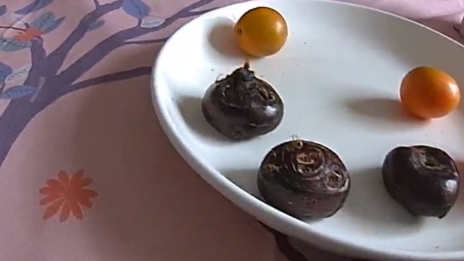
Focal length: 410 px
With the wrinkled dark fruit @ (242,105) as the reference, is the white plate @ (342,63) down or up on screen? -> up
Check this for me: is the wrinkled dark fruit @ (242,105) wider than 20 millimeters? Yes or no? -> yes
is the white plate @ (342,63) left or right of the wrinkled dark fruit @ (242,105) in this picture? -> right
